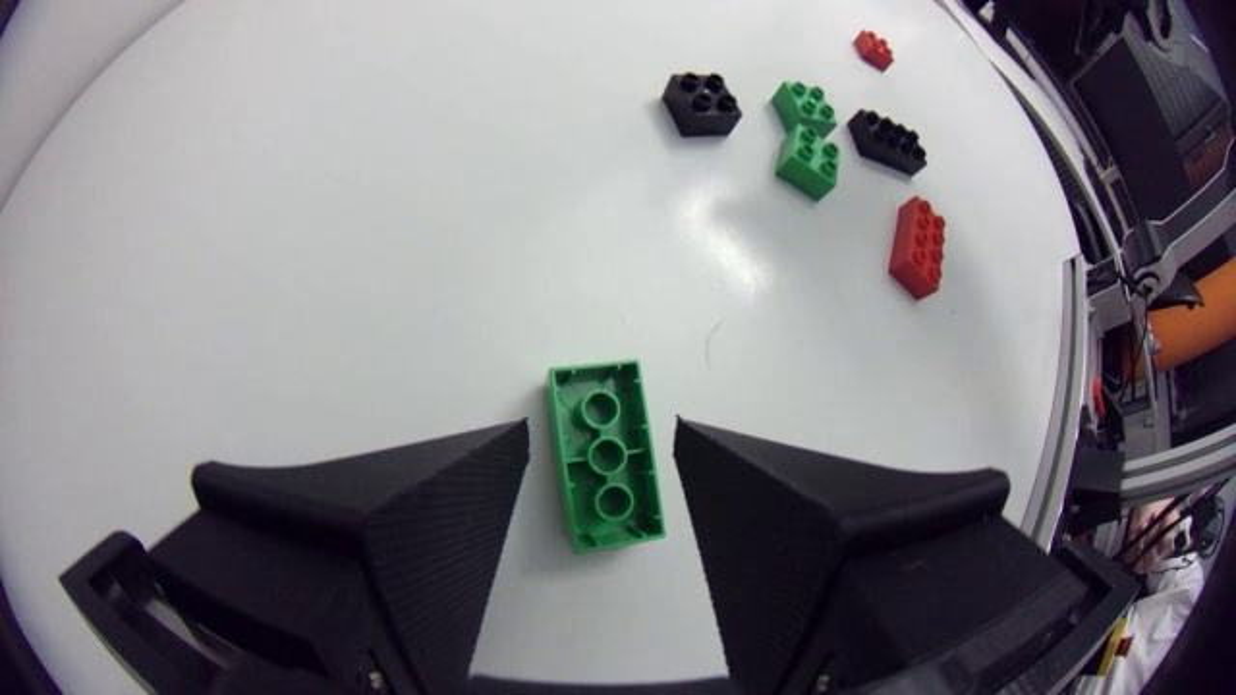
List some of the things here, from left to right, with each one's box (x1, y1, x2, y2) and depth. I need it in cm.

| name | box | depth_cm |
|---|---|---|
| green toy brick | [548, 361, 664, 552] | 14.9 |
| black toy brick | [662, 73, 742, 137] | 20.3 |
| green toy brick | [772, 81, 836, 137] | 22.6 |
| green toy brick | [776, 125, 838, 201] | 20.9 |
| black toy brick | [848, 110, 927, 176] | 23.6 |
| red toy brick | [854, 31, 894, 71] | 29.5 |
| red toy brick | [888, 197, 944, 299] | 20.6 |

